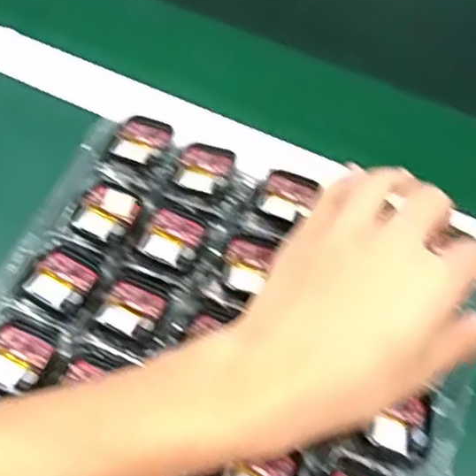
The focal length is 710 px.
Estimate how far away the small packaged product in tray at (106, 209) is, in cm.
44.1
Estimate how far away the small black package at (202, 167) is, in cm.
46.1
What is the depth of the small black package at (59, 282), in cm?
41.7
